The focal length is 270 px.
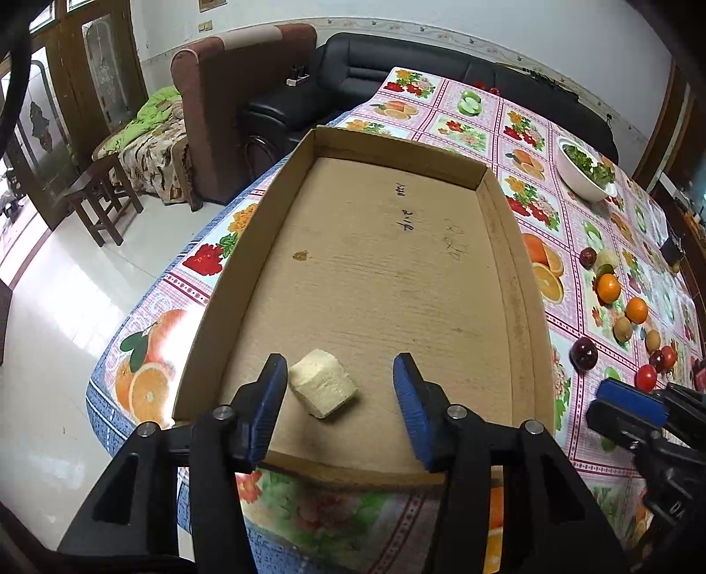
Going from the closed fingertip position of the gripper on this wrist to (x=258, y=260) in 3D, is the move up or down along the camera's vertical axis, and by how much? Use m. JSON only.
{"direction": "up", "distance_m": 0.056}

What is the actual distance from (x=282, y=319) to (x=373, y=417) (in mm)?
86

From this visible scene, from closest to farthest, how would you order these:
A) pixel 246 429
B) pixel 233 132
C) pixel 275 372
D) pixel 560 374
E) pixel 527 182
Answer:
pixel 246 429, pixel 275 372, pixel 560 374, pixel 527 182, pixel 233 132

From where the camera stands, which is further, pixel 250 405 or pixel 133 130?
pixel 133 130

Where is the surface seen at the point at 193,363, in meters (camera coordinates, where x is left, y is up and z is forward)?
(0.077, -0.039, 0.124)

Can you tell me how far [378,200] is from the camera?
249mm

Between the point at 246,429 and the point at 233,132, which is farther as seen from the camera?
the point at 233,132

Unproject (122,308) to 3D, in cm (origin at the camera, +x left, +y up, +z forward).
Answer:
(109.2, -9.5, 105.2)

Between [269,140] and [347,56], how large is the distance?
2.328 ft

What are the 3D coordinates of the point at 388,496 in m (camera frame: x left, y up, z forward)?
(-0.027, -0.116, 0.120)

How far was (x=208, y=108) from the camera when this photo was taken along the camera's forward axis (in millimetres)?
907

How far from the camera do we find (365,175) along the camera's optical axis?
0.273m

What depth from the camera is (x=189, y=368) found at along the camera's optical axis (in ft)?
0.398

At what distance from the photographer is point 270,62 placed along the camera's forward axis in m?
1.024

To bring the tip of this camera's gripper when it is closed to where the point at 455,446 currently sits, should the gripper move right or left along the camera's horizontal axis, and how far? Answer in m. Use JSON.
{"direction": "right", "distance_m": 0.034}

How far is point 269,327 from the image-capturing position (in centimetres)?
17.3

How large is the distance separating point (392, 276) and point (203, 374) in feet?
0.475

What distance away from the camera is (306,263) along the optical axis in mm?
203

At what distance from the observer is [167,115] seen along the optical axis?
1404 millimetres

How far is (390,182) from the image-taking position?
26.8 centimetres

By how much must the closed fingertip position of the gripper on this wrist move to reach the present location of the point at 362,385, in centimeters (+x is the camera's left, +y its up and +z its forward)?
(-1.4, -2.3, 2.5)

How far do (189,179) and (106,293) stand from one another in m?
0.797

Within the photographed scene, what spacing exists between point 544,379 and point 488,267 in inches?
4.50

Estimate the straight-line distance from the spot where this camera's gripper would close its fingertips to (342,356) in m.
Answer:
0.035

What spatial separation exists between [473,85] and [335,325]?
1.490 meters

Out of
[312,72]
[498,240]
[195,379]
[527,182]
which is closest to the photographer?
[195,379]
